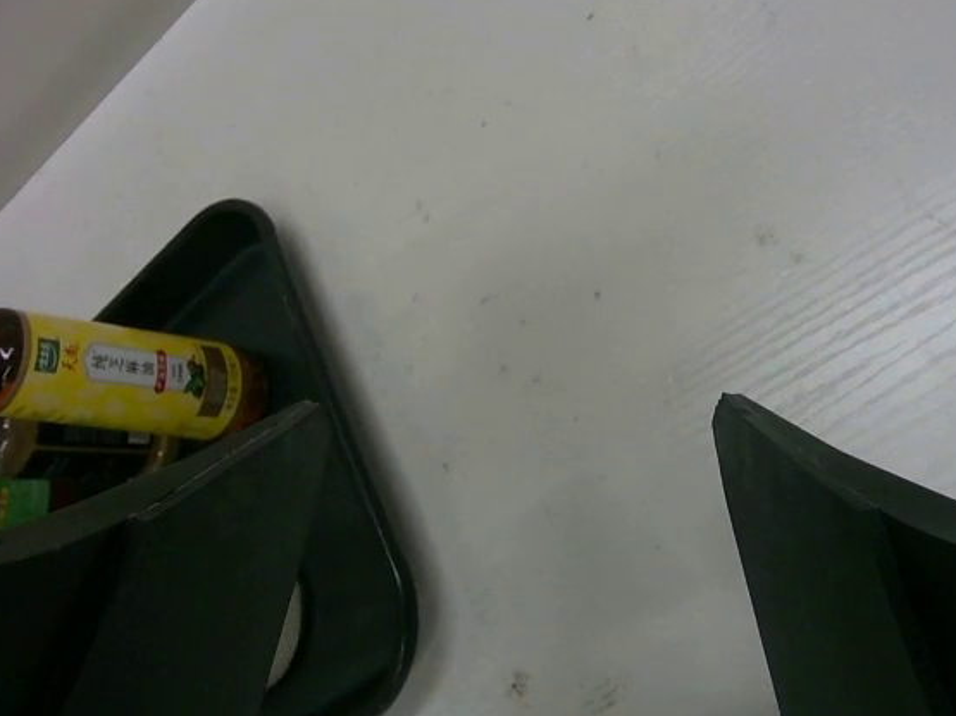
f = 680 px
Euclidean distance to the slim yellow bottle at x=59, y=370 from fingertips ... 0.18 m
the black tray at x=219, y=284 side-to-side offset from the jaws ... 0.16 m to the left
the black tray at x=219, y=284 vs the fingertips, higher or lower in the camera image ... higher
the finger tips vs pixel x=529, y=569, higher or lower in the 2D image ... higher
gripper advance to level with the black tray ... 0.16 m
